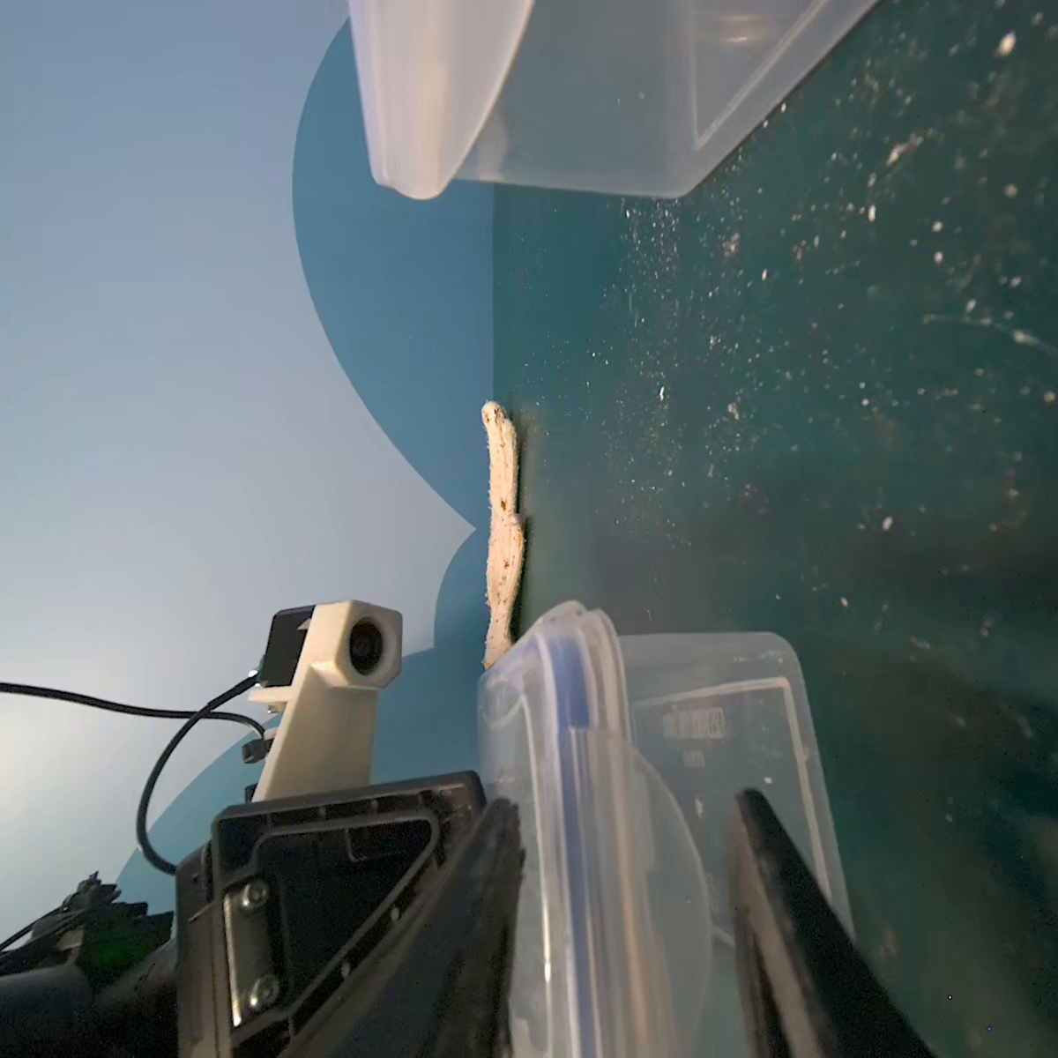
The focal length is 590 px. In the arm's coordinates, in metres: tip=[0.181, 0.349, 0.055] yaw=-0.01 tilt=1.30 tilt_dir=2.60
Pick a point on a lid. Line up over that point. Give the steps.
Lid: pixel (433, 49)
Where the gripper would land: (613, 840)
Gap right in the image ≈ -0.003 m
Gap up in the image ≈ 0.118 m
Image right, in the arm's axes = (cos(yaw), sin(yaw)) = (cos(-0.01), sin(-0.01)) = (1.000, -0.010)
Image up, in the arm's axes = (-sin(yaw), cos(yaw)) = (0.010, 1.000)
Move = gap right * image right + gap up * image up = -0.003 * (1.000, -0.010) + 0.118 * (0.010, 1.000) = (-0.002, 0.118) m
New position = tip + move = (0.181, 0.349) + (-0.002, 0.118) = (0.179, 0.467) m
Distance to move = sqrt((-0.002)^2 + 0.118^2) = 0.118 m
Lined up already (within 0.02 m)? 0.118 >= 0.02, so no
